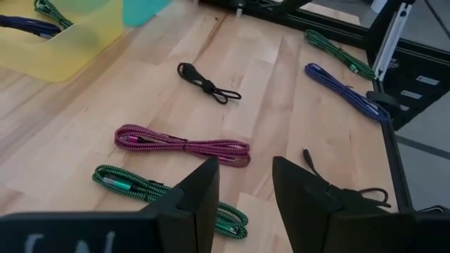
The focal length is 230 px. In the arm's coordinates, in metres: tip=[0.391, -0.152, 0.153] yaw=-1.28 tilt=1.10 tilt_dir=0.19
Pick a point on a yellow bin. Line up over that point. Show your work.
Yellow bin: at (49, 59)
Where the gripper would land: (205, 252)
Error right in the image ≈ -0.222 m
Error up in the image ≈ 0.200 m
Image right, in the arm's axes = (cos(yaw), sin(yaw)) = (cos(-1.28), sin(-1.28)) = (0.287, -0.958)
Image up, in the arm's axes = (-sin(yaw), cos(yaw)) = (0.958, 0.287)
Move = error right × image right + error up × image up = -0.222 × (0.287, -0.958) + 0.200 × (0.958, 0.287) = (0.128, 0.270) m
Target = tip + move = (0.391, -0.152) + (0.128, 0.270) = (0.519, 0.118) m
Distance to move = √(0.128² + 0.270²) = 0.299 m
Already lined up (within 0.02 m)? 0.299 ≥ 0.02, so no
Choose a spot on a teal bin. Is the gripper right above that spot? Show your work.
Teal bin: at (141, 10)
Where the gripper would land: (205, 252)
Error right in the image ≈ -0.156 m
Error up in the image ≈ 0.394 m
Image right, in the arm's axes = (cos(yaw), sin(yaw)) = (cos(-1.28), sin(-1.28)) = (0.287, -0.958)
Image up, in the arm's axes = (-sin(yaw), cos(yaw)) = (0.958, 0.287)
Move = error right × image right + error up × image up = -0.156 × (0.287, -0.958) + 0.394 × (0.958, 0.287) = (0.333, 0.263) m
Target = tip + move = (0.391, -0.152) + (0.333, 0.263) = (0.724, 0.111) m
Distance to move = √(0.333² + 0.263²) = 0.424 m
Lined up (within 0.02 m)? 0.424 ≥ 0.02, so no
